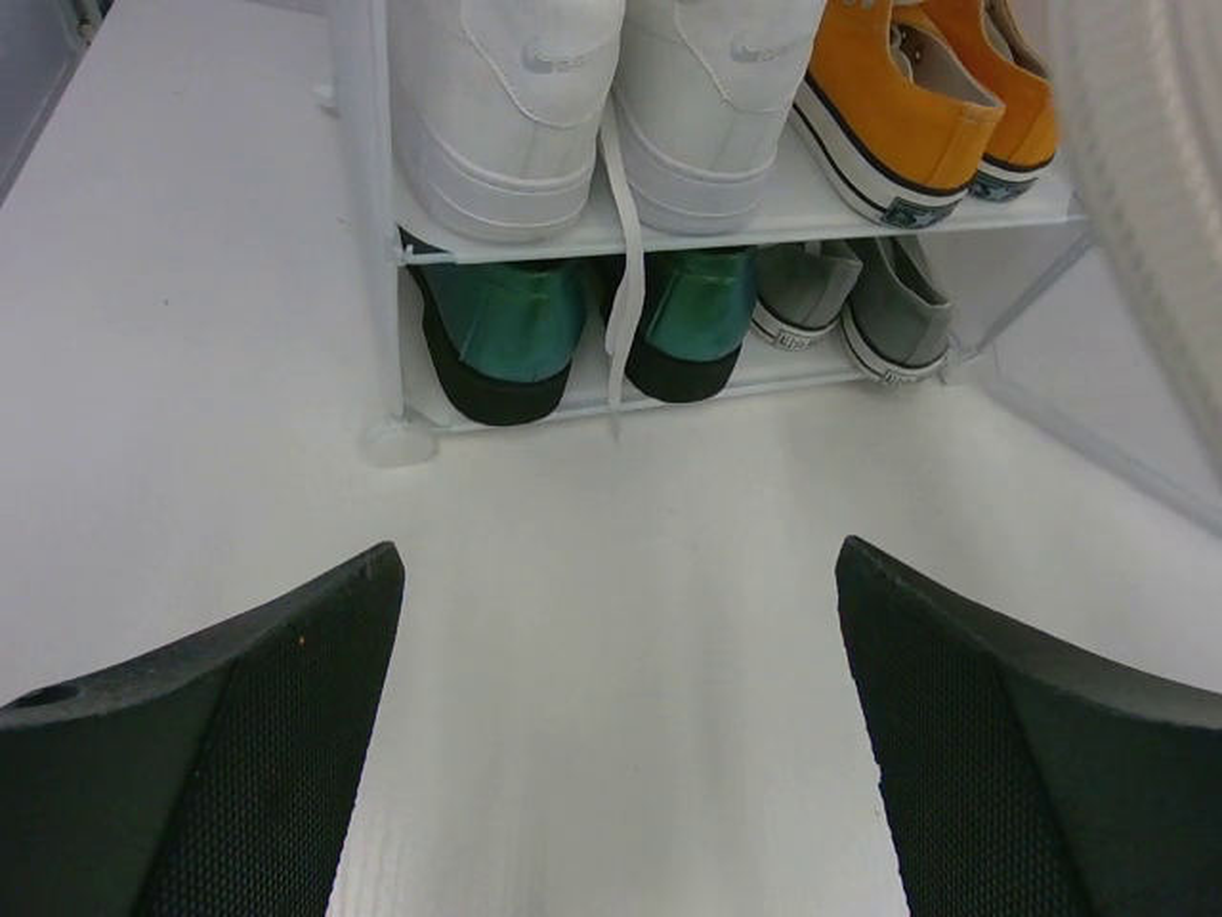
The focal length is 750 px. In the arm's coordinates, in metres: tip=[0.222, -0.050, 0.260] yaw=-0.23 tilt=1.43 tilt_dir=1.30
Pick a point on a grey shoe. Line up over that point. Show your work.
Grey shoe: pixel (898, 316)
Spot straight below the gripper: (500, 766)
Offset right in the image ≈ 0.227 m
Offset up in the image ≈ 0.265 m
Image right, in the arm's axes = (cos(yaw), sin(yaw)) = (cos(-0.23), sin(-0.23)) = (0.974, -0.228)
Image up, in the arm's axes = (-sin(yaw), cos(yaw)) = (0.228, 0.974)
Move = offset right × image right + offset up × image up = 0.227 × (0.974, -0.228) + 0.265 × (0.228, 0.974) = (0.282, 0.206) m
Target = tip + move = (0.222, -0.050) + (0.282, 0.206) = (0.504, 0.156) m
Distance to move = √(0.282² + 0.206²) = 0.349 m
Lined up already (within 0.02 m)? 0.349 ≥ 0.02, so no
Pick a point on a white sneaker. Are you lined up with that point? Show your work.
White sneaker: pixel (499, 81)
Spot straight below the gripper: (500, 766)
Offset right in the image ≈ -0.035 m
Offset up in the image ≈ 0.185 m
Image right, in the arm's axes = (cos(yaw), sin(yaw)) = (cos(-0.23), sin(-0.23)) = (0.974, -0.228)
Image up, in the arm's axes = (-sin(yaw), cos(yaw)) = (0.228, 0.974)
Move = offset right × image right + offset up × image up = -0.035 × (0.974, -0.228) + 0.185 × (0.228, 0.974) = (0.008, 0.188) m
Target = tip + move = (0.222, -0.050) + (0.008, 0.188) = (0.230, 0.138) m
Distance to move = √(0.008² + 0.188²) = 0.188 m
Lined up (within 0.02 m)? 0.188 ≥ 0.02, so no
